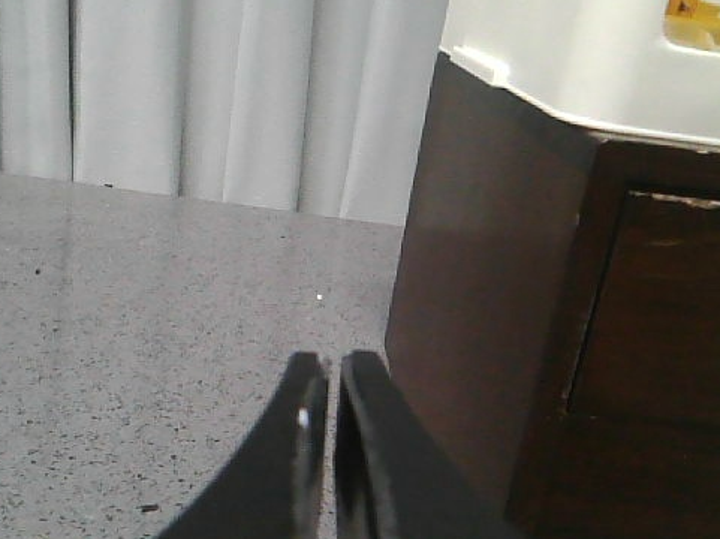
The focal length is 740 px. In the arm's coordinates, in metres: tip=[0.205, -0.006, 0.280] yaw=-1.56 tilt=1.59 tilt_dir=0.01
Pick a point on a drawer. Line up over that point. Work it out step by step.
Drawer: at (677, 351)
Going straight down, the gripper lands: below the image
Gap right in the image ≈ 0.117 m
Gap up in the image ≈ 0.109 m
Image right, in the arm's axes = (cos(yaw), sin(yaw)) = (cos(-1.56), sin(-1.56)) = (0.011, -1.000)
Image up, in the arm's axes = (-sin(yaw), cos(yaw)) = (1.000, 0.011)
Move = gap right · image right + gap up · image up = 0.117 · (0.011, -1.000) + 0.109 · (1.000, 0.011) = (0.110, -0.116) m
Target = tip + move = (0.205, -0.006) + (0.110, -0.116) = (0.315, -0.122) m
Length of the move = √(0.110² + (-0.116)²) = 0.160 m
Lined up before the move (within 0.02 m)? 0.160 ≥ 0.02, so no
